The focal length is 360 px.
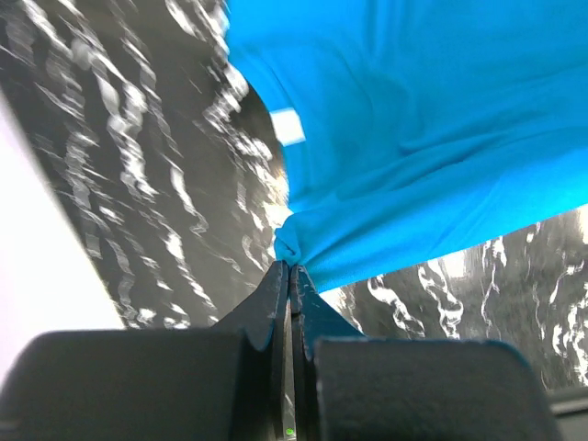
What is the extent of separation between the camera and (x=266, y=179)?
371 mm

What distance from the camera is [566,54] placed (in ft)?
0.875

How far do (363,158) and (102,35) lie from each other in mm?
279

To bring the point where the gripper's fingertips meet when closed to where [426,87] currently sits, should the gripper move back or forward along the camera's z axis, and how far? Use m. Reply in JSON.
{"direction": "forward", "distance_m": 0.147}

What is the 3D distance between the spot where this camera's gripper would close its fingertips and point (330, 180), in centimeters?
19.1

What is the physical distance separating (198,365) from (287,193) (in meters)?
0.341

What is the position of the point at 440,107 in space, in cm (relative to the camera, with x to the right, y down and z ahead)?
(11.9, -9.5, 29.2)

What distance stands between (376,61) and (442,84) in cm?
5.9

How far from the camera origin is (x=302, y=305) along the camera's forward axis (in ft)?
0.311

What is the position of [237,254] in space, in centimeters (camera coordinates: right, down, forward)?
(-6.4, 3.5, 40.0)

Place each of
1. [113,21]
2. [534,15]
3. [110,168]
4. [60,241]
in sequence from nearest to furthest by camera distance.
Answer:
[534,15] < [113,21] < [110,168] < [60,241]

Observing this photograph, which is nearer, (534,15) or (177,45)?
(534,15)

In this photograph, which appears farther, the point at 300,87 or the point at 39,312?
the point at 39,312

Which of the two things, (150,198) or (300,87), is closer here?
(300,87)

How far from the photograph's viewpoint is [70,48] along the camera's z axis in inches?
13.83

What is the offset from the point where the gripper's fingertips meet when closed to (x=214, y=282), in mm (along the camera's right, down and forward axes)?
(-91, 48, 264)

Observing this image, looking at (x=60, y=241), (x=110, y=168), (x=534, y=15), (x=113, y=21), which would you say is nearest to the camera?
(x=534, y=15)

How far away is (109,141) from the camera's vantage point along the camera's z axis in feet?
1.231

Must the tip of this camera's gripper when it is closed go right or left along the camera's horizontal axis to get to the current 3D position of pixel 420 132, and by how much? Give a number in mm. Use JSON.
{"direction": "right", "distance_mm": 105}

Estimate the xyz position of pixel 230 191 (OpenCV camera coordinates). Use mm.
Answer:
(-69, -34, 379)

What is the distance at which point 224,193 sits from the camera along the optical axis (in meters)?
0.380

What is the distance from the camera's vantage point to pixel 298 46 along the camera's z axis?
12.60 inches

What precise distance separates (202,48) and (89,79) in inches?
4.84

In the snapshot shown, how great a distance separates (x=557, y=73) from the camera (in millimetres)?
268

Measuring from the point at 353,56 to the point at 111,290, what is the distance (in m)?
0.375

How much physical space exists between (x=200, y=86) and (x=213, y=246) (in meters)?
0.168

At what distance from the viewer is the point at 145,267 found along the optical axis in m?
0.417
